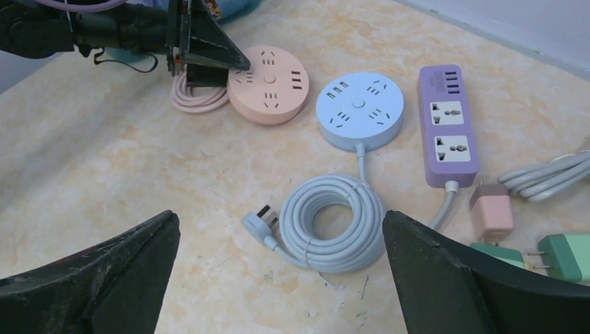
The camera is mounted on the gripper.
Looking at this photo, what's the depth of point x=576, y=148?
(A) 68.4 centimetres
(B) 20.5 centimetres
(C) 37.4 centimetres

C

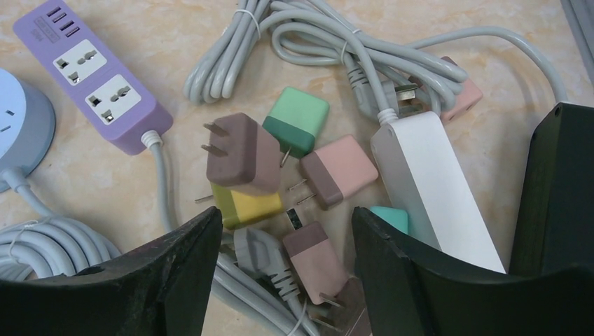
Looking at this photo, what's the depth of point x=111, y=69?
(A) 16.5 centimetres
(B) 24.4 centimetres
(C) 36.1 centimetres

B

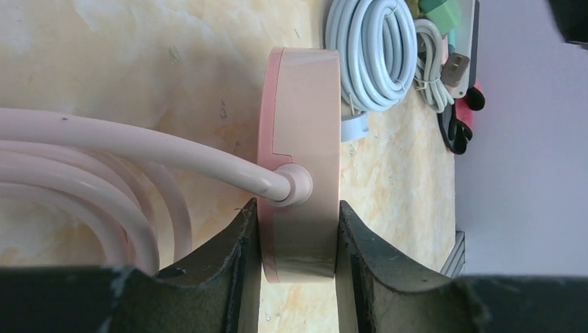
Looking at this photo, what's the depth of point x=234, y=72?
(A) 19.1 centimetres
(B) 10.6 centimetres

A

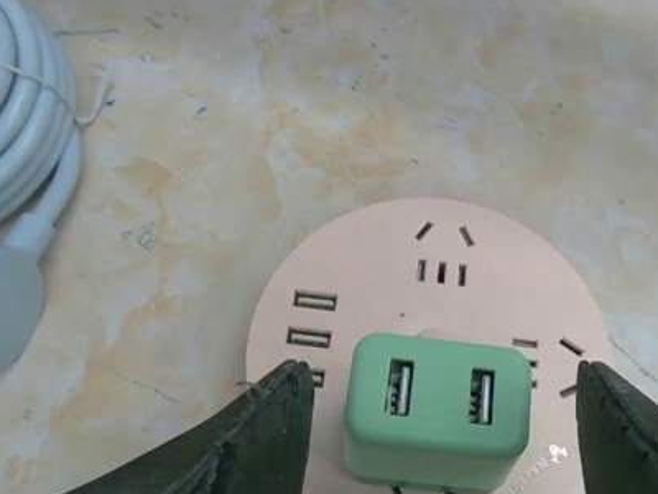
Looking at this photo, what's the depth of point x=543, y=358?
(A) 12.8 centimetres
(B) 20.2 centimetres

B

